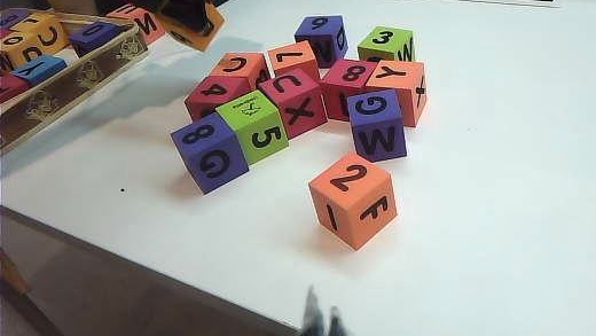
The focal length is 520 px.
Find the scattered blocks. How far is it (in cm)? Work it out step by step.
Pixel: (304, 95)
Endpoints: (284, 75), (311, 130)
Size in the image = sqrt((311 - 284)^2 + (130 - 75)^2) = 61 px
Real size: about 6.8 cm
Distance from the camera = focal length * real size / size in the image = 520 * 6.8 / 61 = 58.0 cm
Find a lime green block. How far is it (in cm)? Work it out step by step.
Pixel: (386, 45)
Endpoints: (359, 44), (414, 44)
Size in the image = 414 - 359 = 55 px
Real size: about 6.6 cm
Distance from the camera = focal length * real size / size in the image = 520 * 6.6 / 55 = 62.4 cm
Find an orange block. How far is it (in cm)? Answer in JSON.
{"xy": [353, 200], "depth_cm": 41.5}
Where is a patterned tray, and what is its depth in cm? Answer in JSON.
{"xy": [69, 83], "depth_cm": 68.0}
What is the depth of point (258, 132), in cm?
53.1
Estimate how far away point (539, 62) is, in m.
0.623
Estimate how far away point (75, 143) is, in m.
0.621
